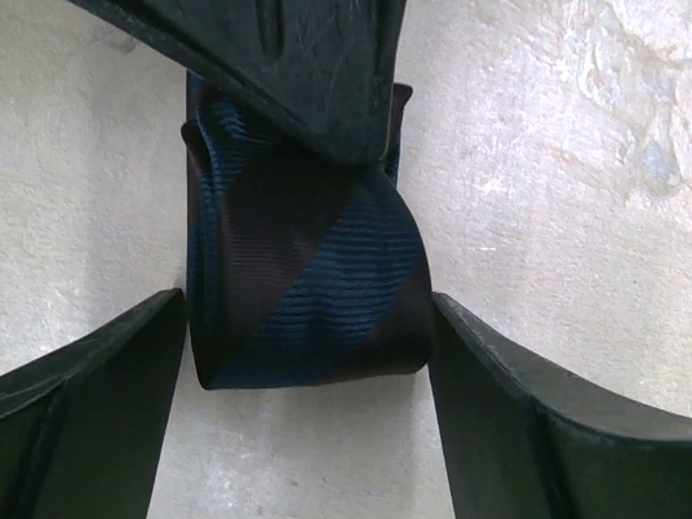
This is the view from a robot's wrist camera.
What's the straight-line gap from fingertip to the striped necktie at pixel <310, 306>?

3.7 cm

